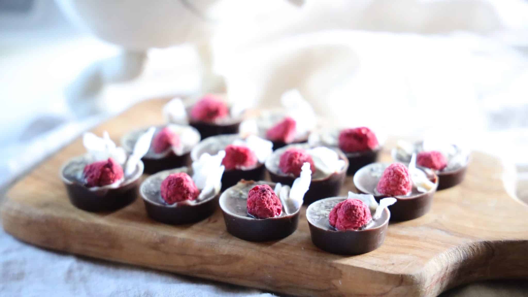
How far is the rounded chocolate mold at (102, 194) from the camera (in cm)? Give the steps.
Opposite edges: (60, 176), (141, 176)
True size ≈ 3.7 cm
Size in the image = 141 - 60 = 81 px
Focal length ≈ 1220 px
Distance = focal length · true size / size in the image = 1220 · 3.7 / 81 = 55.7 cm
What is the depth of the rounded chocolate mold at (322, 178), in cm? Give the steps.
Opposite edges: (264, 164), (348, 164)
True size ≈ 3.9 cm
Size in the image = 348 - 264 = 84 px
Distance = focal length · true size / size in the image = 1220 · 3.9 / 84 = 56.6 cm
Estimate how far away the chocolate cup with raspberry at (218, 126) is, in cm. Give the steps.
Opposite edges: (189, 124), (241, 120)
True size ≈ 2.8 cm
Size in the image = √((241 - 189)² + (124 - 120)²) = 52 px
Distance = focal length · true size / size in the image = 1220 · 2.8 / 52 = 65.7 cm
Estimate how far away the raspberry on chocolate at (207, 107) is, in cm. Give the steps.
Opposite edges: (189, 109), (229, 109)
True size ≈ 2.1 cm
Size in the image = 229 - 189 = 40 px
Distance = focal length · true size / size in the image = 1220 · 2.1 / 40 = 64.0 cm
